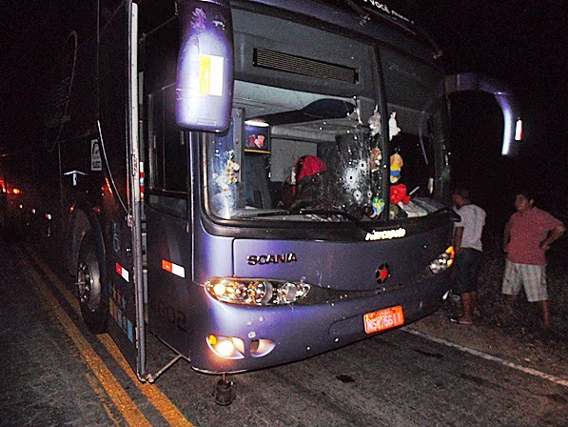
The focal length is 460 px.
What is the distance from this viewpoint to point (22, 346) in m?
4.64

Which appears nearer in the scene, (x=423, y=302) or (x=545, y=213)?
(x=423, y=302)

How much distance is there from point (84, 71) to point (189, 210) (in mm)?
2334

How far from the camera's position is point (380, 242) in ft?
11.9

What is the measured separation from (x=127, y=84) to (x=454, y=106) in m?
3.26

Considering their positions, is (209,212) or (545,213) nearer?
(209,212)

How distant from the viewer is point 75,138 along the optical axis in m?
4.81

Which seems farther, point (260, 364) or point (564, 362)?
point (564, 362)

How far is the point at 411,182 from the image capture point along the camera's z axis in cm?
414

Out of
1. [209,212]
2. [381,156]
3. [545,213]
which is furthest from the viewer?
[545,213]

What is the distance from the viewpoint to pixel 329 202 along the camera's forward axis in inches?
142

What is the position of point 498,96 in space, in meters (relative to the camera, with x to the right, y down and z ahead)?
(2.03, -1.11, 4.38)

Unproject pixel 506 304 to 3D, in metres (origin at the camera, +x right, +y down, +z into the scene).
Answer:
(3.01, 1.23, 6.24)

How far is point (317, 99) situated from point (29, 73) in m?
4.95

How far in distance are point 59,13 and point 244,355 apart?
4738 mm

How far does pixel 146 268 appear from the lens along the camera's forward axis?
12.4 feet

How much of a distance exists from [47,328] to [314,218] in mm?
3556

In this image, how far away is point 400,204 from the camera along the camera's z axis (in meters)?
3.93

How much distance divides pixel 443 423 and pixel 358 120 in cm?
239

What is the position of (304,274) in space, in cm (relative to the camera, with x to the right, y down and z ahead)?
(15, 43, 325)

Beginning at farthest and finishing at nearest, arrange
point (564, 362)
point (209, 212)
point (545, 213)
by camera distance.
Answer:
point (545, 213) → point (564, 362) → point (209, 212)

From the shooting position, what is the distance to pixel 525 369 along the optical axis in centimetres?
435

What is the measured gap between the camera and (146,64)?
3.57 meters
